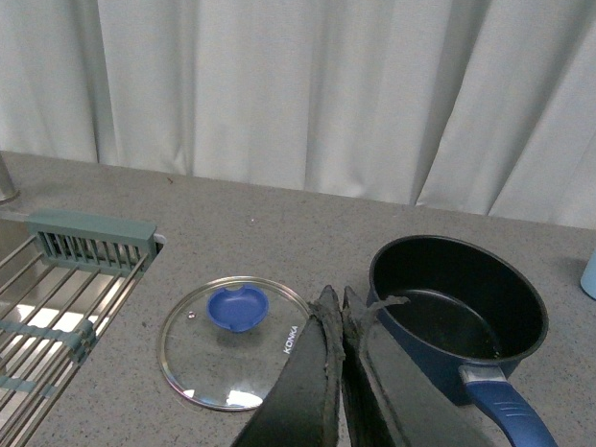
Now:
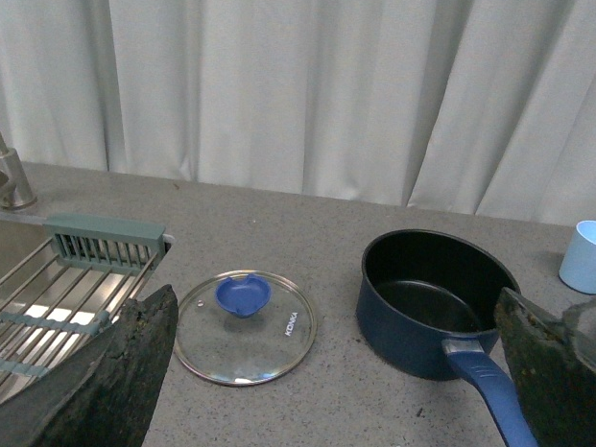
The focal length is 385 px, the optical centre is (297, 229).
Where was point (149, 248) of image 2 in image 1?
[139, 249]
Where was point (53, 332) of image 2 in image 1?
[34, 339]
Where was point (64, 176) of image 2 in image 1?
[51, 169]
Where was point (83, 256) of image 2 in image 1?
[69, 255]
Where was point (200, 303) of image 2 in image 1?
[191, 314]
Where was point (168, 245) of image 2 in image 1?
[159, 245]
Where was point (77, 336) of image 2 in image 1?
[60, 343]
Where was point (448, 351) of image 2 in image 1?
[467, 380]
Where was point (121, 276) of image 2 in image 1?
[110, 277]
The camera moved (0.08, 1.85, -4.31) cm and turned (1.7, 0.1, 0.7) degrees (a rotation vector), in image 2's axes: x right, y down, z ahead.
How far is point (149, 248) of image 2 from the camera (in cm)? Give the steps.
In image 1: (139, 249)
Lens distortion: small
Without the rotation = (139, 249) rotated by (-1.7, -0.1, -0.7) degrees = (138, 262)
Parallax in y = 262 − 248 = 14 px
Pixels from centre = 262 − 229 = 33 px
Depth = (focal length × move down − pixels from centre × move ahead) ÷ parallax = (385 × 1.85 − 33 × (-4.31)) ÷ 14 = (712.25 − (-142.23)) ÷ 14 = 854.48 ÷ 14 = 61.0 cm
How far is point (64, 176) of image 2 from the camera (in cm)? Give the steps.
In image 1: (51, 169)
Lens distortion: small
Without the rotation = (51, 169) rotated by (-1.7, -0.1, -0.7) degrees = (50, 184)
Parallax in x = 50 − 64 = -14 px
Pixels from centre = 50 − 297 = -247 px
Depth = (focal length × move right − pixels from centre × move ahead) ÷ parallax = (385 × 0.08 − (-247) × (-4.31)) ÷ (-14) = (30.8 − 1064.57) ÷ (-14) = -1033.77 ÷ (-14) = 73.8 cm
